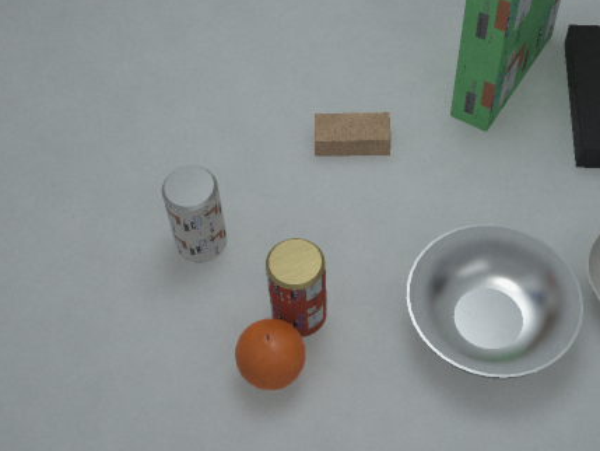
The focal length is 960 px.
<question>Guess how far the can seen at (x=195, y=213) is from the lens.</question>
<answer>~44 inches.</answer>
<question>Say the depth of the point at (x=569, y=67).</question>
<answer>~53 inches.</answer>
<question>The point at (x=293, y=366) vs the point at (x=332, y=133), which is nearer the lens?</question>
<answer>The point at (x=293, y=366).</answer>
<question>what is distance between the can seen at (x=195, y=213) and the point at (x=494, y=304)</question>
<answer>~15 inches.</answer>
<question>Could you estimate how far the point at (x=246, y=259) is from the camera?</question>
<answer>~48 inches.</answer>
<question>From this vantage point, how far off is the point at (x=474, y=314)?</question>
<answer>~45 inches.</answer>
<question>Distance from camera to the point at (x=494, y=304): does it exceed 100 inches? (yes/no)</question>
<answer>No.</answer>
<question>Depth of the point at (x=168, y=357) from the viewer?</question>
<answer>~45 inches.</answer>
